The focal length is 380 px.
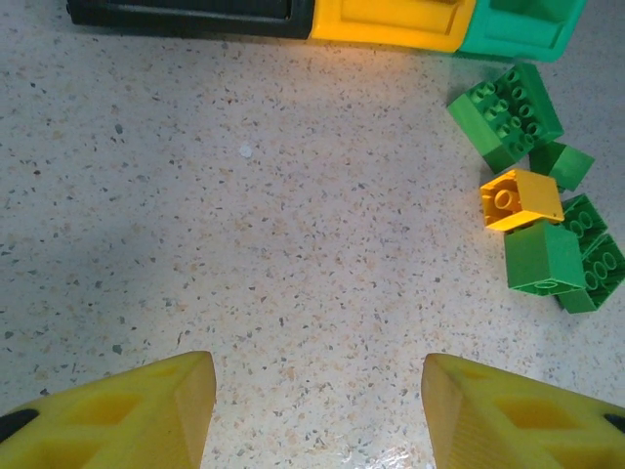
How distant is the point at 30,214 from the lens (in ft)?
0.53

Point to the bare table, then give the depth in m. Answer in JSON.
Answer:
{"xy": [245, 244], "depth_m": 0.194}

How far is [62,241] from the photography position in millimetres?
162

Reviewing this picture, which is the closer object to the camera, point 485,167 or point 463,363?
point 463,363

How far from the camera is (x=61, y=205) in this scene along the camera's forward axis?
0.546 ft

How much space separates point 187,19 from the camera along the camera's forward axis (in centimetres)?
18.8

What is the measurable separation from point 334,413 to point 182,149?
0.502ft

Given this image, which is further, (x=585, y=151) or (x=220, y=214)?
(x=585, y=151)

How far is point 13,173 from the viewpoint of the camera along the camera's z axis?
0.535 ft

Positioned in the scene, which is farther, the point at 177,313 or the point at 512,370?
the point at 512,370

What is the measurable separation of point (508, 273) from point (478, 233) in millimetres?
34

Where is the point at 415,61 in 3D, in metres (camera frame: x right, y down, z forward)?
(0.080, -0.135, 0.295)

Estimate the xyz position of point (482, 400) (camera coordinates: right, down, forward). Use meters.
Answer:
(0.030, 0.029, 0.067)

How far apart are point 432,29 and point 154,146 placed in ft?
0.64

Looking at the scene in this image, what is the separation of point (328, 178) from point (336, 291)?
2.67 inches

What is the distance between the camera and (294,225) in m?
0.21

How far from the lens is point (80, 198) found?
17.0 cm

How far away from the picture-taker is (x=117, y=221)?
17.4 centimetres
